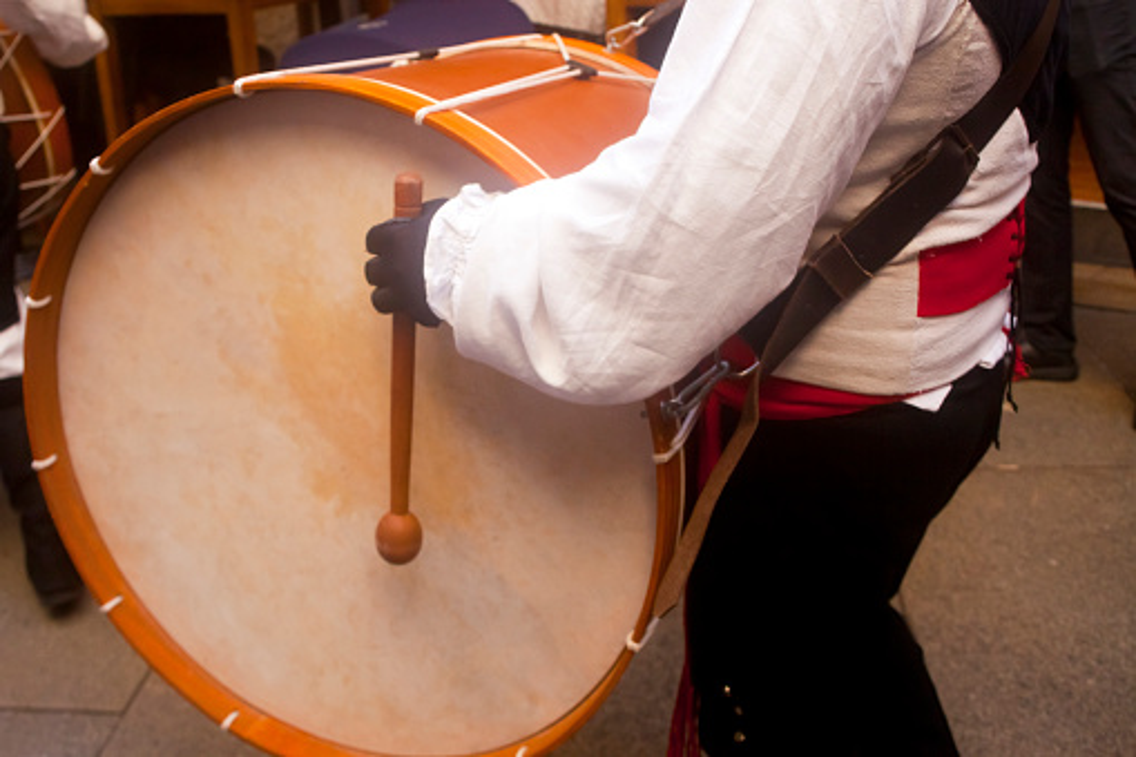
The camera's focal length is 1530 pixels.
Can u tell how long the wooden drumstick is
Around 0.36 m, longest side.

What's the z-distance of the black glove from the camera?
About 1.27 m.

